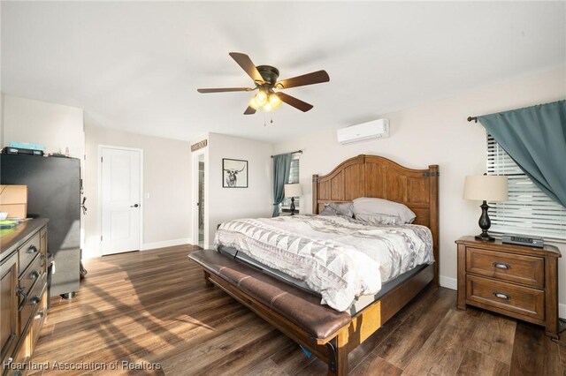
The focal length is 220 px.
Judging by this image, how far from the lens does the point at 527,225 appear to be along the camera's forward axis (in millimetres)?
2424

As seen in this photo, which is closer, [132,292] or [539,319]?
[539,319]

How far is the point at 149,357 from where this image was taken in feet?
5.48

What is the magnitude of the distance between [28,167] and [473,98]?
515 centimetres

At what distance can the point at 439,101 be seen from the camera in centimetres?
301

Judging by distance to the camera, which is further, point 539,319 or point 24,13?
point 539,319

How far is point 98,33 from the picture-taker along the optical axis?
1.74 m

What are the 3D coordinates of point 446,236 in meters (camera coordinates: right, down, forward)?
(2.16, 0.64, 2.95)

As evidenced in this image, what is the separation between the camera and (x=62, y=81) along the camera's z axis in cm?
247

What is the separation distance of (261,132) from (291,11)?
3135 mm

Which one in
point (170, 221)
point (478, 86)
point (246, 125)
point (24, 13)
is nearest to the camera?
point (24, 13)

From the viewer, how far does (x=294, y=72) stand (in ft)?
7.46

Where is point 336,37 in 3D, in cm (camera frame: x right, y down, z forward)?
(42, -120, 177)

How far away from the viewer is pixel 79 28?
1.69m

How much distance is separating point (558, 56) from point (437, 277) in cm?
262

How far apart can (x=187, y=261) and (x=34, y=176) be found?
2323 mm

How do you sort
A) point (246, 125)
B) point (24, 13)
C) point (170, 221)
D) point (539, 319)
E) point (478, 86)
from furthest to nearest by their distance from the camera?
point (170, 221) > point (246, 125) > point (478, 86) > point (539, 319) > point (24, 13)

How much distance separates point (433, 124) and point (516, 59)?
103 centimetres

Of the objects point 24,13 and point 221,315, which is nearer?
point 24,13

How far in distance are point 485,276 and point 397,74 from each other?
2.25m

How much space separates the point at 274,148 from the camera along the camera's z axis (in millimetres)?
5621

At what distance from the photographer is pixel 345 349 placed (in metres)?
1.47

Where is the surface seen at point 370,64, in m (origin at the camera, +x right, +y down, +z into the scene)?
(0.84, -1.19, 2.16)
